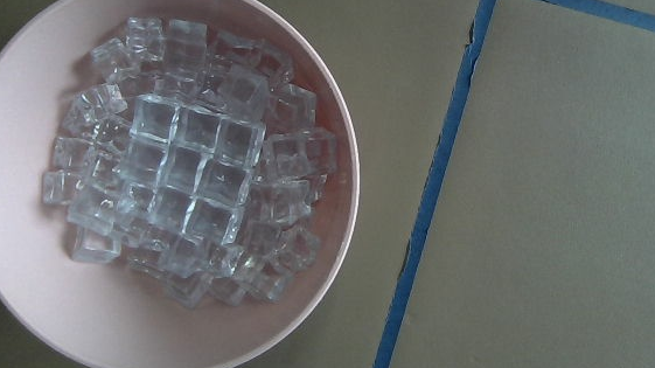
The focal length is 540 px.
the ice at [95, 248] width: 2.5 centimeters
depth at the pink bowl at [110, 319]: 30.5 centimeters
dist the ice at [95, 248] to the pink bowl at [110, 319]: 4.3 centimeters
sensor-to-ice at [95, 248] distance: 31.9 centimeters
